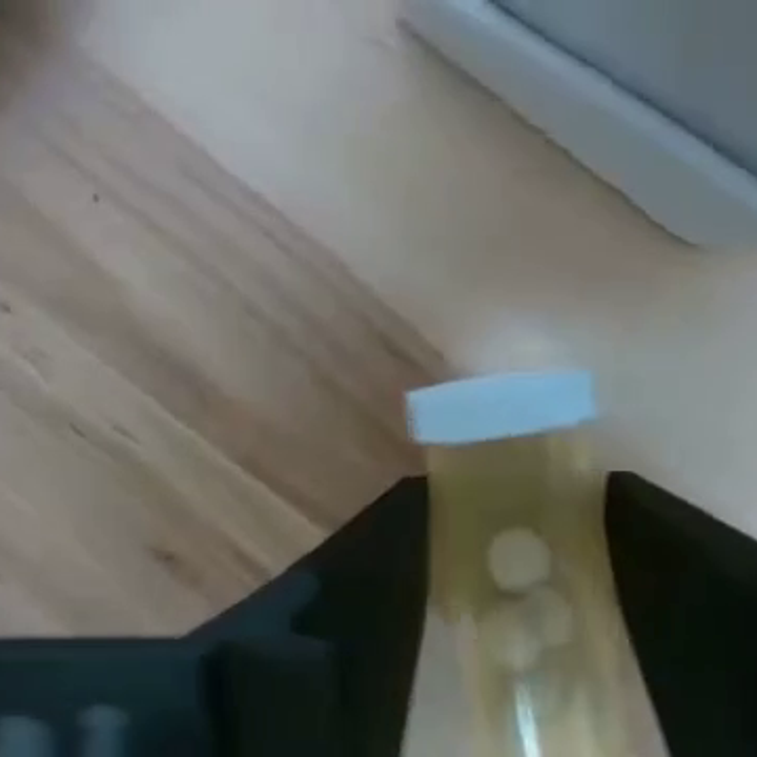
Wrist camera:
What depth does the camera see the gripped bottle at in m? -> About 0.109 metres from the camera.
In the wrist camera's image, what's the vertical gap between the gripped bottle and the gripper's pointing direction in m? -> 0.009 metres down relative to the gripper axis.
